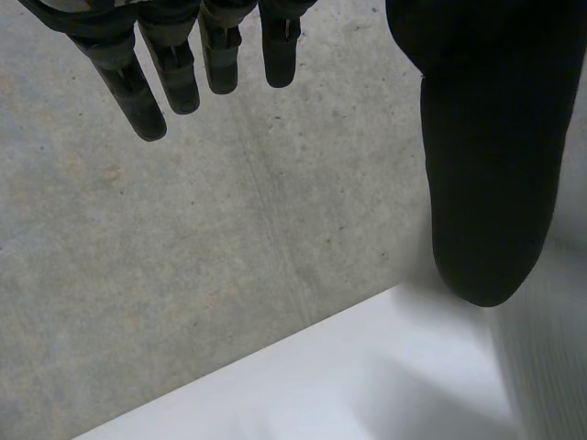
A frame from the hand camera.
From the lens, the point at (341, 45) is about 77 centimetres away.
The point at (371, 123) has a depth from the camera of 79 centimetres.
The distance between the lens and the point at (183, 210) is 67 centimetres.
